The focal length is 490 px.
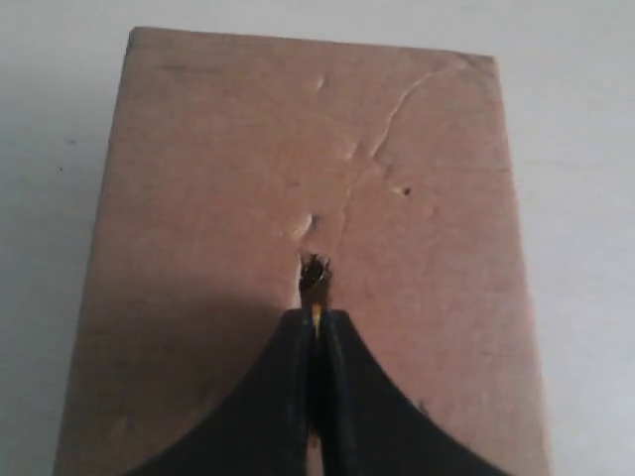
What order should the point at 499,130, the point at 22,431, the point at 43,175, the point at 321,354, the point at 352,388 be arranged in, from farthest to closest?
the point at 43,175 → the point at 22,431 → the point at 499,130 → the point at 321,354 → the point at 352,388

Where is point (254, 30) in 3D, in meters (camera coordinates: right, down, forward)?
(-0.038, -0.115, 0.303)

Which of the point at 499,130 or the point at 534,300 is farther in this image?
the point at 534,300

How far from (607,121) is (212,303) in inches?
11.32

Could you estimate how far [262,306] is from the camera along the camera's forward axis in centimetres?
13.8

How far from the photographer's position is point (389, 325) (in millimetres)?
139

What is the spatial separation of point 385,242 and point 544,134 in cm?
20.3

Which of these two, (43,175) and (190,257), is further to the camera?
(43,175)

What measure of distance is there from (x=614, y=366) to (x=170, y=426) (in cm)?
24.2

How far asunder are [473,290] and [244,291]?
0.219 ft

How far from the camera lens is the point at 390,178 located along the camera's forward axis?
0.507 ft

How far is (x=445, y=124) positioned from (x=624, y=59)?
246mm

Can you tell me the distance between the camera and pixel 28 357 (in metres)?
0.227

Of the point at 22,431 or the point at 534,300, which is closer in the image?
the point at 22,431

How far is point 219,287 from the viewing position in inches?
5.46

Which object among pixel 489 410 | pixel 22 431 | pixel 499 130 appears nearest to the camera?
pixel 489 410

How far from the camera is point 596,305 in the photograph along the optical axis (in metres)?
0.270

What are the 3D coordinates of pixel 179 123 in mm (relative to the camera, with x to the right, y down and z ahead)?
(-43, -29, 155)

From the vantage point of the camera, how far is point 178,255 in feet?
0.462

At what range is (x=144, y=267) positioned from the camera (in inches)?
5.45

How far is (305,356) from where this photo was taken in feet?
0.306

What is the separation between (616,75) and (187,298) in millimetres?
321

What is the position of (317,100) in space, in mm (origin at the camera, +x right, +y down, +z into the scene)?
(0, -38, 162)
